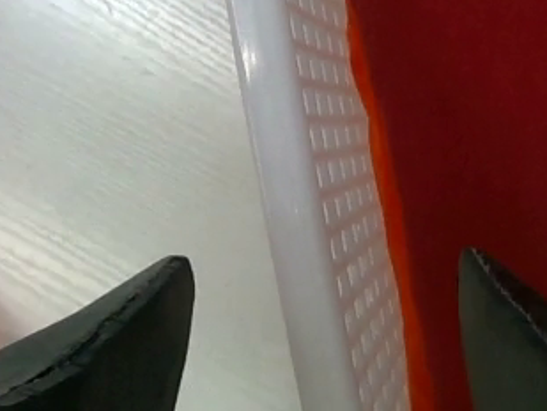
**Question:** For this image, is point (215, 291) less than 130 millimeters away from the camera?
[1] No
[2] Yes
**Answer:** [1] No

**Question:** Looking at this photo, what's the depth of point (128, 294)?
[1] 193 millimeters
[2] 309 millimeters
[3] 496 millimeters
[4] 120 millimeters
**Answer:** [4] 120 millimeters

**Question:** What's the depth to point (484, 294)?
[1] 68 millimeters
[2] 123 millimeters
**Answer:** [2] 123 millimeters

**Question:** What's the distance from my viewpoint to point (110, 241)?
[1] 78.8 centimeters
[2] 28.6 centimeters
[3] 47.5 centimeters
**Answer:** [2] 28.6 centimeters

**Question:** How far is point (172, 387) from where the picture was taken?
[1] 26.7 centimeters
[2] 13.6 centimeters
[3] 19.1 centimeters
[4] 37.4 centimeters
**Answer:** [2] 13.6 centimeters

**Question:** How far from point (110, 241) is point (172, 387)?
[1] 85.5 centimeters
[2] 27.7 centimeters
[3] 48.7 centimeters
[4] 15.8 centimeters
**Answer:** [4] 15.8 centimeters

